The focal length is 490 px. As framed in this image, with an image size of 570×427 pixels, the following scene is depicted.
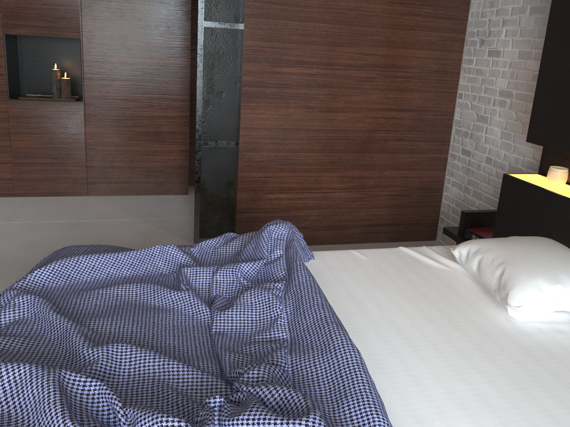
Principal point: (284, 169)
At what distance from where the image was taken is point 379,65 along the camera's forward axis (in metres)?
3.23

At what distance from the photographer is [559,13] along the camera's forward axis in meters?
2.32

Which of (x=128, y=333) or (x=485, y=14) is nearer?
(x=128, y=333)

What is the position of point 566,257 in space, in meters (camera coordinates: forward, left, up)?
(1.86, -1.06, -0.33)

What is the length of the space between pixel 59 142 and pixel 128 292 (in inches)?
112

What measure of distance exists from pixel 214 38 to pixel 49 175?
2.03m

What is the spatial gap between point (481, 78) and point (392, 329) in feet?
6.87

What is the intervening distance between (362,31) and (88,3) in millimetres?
2174

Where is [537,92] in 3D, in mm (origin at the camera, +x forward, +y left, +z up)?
(2451, -1261, 385)

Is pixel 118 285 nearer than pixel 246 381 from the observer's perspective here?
No

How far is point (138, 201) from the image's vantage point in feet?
13.6

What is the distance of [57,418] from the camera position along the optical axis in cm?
92

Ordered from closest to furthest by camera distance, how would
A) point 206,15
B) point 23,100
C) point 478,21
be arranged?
point 206,15, point 478,21, point 23,100

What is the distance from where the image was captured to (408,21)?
10.5ft

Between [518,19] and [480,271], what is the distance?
1651 millimetres

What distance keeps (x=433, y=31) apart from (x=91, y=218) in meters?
2.79

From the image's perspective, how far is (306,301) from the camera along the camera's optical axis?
4.71 ft

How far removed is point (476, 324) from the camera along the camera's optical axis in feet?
5.59

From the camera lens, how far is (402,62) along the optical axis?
3258mm

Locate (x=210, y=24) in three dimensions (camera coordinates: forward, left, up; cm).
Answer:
(299, 45, 89)

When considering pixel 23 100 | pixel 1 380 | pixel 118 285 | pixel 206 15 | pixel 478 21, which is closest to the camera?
pixel 1 380

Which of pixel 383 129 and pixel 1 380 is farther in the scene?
pixel 383 129

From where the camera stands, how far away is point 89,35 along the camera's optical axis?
388 centimetres
